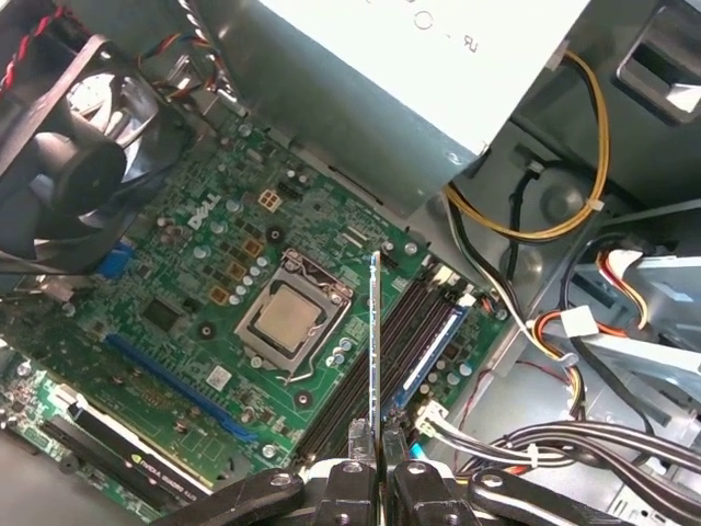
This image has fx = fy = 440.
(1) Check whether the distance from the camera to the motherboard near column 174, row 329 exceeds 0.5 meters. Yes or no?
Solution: no
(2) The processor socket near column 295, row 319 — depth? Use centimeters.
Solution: roughly 27.1 centimeters
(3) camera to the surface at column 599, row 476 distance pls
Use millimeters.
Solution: roughly 300 millimeters
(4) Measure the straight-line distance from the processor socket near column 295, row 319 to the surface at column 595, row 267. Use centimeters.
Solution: roughly 18.5 centimeters
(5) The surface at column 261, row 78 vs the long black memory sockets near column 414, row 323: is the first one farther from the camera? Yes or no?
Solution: no
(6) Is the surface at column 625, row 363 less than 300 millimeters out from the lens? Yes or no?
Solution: yes
